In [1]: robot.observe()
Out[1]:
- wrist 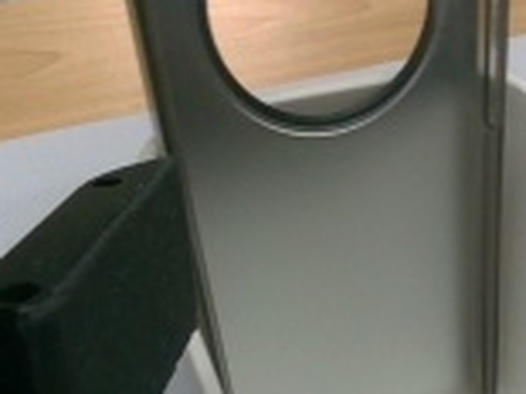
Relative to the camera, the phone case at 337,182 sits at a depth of 17.0 cm.
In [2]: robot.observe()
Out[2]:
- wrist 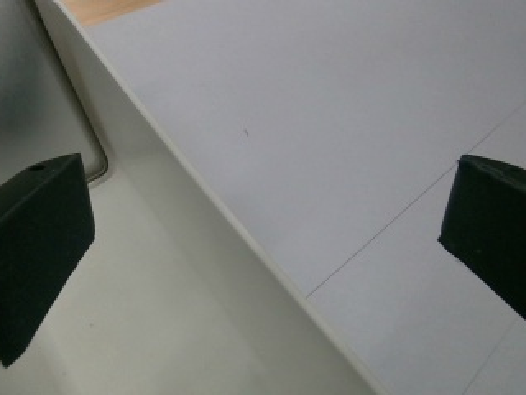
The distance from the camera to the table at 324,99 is 30.8 cm.
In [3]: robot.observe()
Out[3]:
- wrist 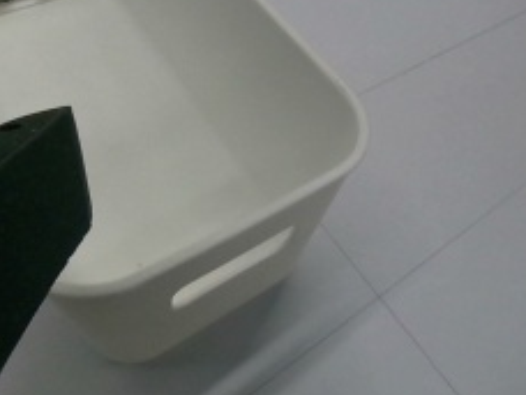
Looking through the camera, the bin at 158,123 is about 24.6 cm away.
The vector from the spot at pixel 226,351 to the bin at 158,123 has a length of 11.3 cm.
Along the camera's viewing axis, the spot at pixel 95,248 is 21.2 cm out.
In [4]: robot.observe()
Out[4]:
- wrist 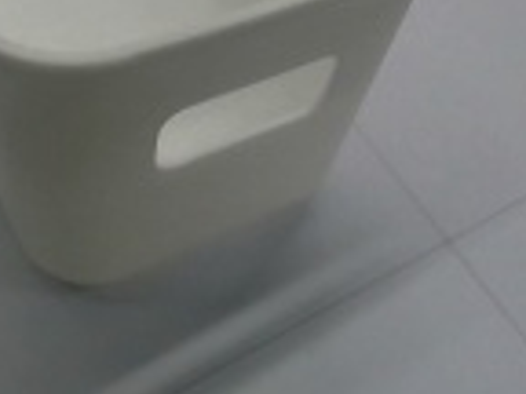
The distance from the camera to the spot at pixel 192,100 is 14.4 cm.
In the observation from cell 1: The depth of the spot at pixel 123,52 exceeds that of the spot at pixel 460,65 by 17.4 cm.
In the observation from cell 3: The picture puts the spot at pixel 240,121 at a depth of 21.2 cm.
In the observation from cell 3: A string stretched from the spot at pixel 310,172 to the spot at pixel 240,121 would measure 4.8 cm.
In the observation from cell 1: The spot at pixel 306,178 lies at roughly 16.6 cm from the camera.
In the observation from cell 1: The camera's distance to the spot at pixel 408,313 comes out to 19.3 cm.
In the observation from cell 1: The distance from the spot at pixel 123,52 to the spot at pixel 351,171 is 19.7 cm.
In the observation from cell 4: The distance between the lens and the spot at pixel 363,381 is 19.9 cm.
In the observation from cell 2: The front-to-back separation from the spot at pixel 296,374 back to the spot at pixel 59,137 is 5.6 cm.
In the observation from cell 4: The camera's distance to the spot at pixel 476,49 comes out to 26.9 cm.
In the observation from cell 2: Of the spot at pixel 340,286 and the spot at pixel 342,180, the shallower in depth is the spot at pixel 340,286.
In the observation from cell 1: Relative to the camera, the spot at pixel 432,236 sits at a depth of 18.5 cm.
